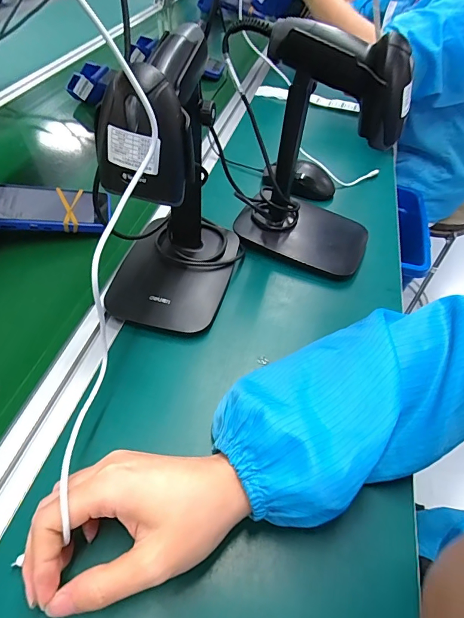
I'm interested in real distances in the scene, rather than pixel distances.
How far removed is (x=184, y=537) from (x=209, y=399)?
13.8 cm

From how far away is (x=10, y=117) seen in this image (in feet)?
2.840

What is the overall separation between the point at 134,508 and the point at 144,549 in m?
0.024

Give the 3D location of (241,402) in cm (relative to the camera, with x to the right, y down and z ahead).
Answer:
(0.7, 7.0, 29.0)

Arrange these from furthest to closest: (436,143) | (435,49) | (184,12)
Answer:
(184,12) > (436,143) > (435,49)

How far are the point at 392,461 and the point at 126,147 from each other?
31.2 centimetres

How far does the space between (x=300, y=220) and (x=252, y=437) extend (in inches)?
13.23

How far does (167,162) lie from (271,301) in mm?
217

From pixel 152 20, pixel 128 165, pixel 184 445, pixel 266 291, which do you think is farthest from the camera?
pixel 152 20

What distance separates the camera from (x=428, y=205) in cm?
100.0

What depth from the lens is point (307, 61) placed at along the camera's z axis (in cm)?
37.2

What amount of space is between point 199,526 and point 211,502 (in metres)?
0.015

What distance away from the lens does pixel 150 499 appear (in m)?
0.239

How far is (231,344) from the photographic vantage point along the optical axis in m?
0.404

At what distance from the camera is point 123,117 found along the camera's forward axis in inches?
10.36

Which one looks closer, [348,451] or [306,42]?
[348,451]

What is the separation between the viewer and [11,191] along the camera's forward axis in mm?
506

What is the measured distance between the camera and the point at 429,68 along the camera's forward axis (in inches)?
27.97

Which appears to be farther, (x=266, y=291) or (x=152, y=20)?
(x=152, y=20)

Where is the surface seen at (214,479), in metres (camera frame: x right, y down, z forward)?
(-0.012, 0.113, 0.258)

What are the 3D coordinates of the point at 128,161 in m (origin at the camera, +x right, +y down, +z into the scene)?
(-0.074, -0.105, 0.276)

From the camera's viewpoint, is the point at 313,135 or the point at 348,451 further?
the point at 313,135

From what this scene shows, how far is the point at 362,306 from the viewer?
454mm
